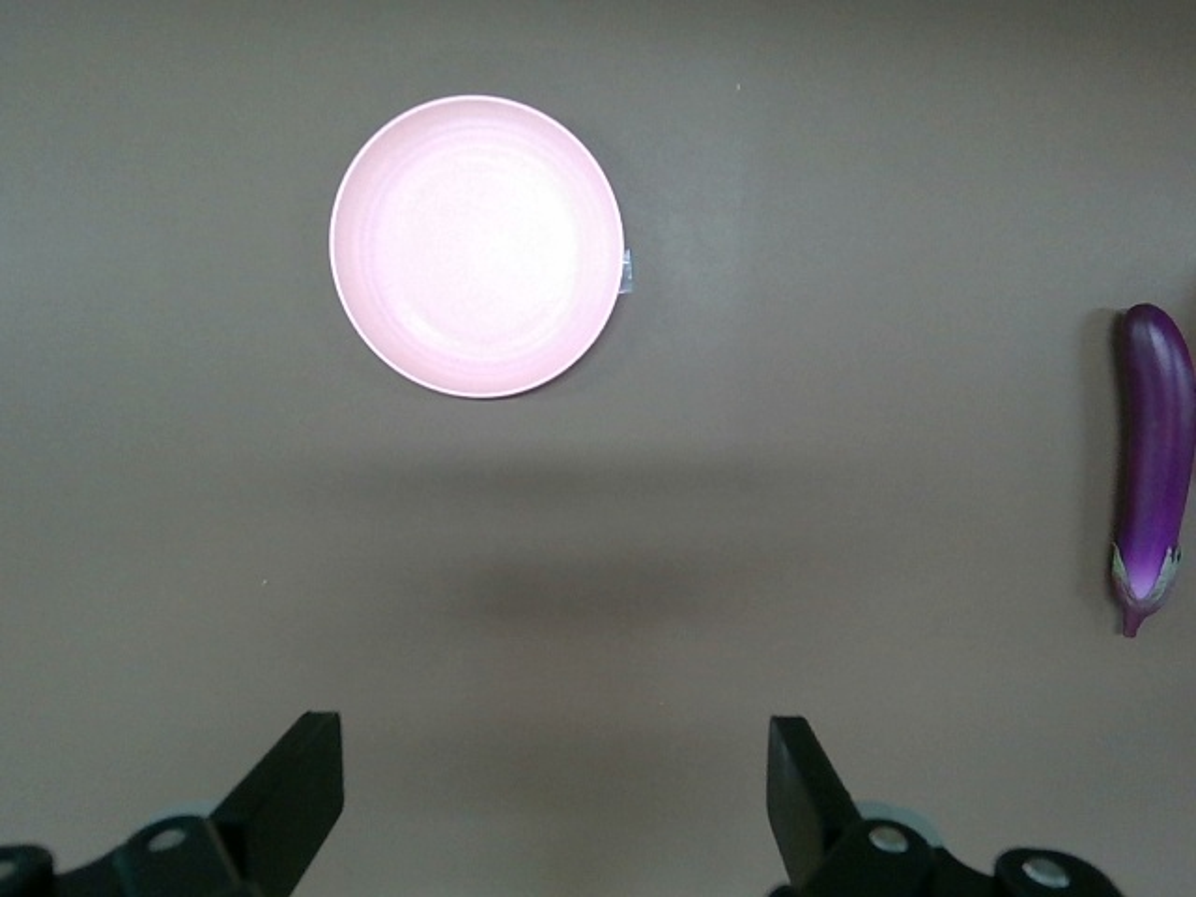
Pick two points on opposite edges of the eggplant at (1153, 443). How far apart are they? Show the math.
True size ≈ 22.4 cm
Edges: (1151, 614), (1156, 307)
Apparent size = sqrt((1156 - 1151)^2 + (614 - 307)^2) = 307 px
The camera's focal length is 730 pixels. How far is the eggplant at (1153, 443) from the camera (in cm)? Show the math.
Depth = focal length * true size / apparent size = 730 * 22.4 / 307 = 53.3 cm
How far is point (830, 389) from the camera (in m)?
0.529
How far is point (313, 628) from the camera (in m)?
0.552
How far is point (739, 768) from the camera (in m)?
0.574
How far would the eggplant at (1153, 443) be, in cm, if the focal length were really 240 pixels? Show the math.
Depth = focal length * true size / apparent size = 240 * 22.4 / 307 = 17.5 cm
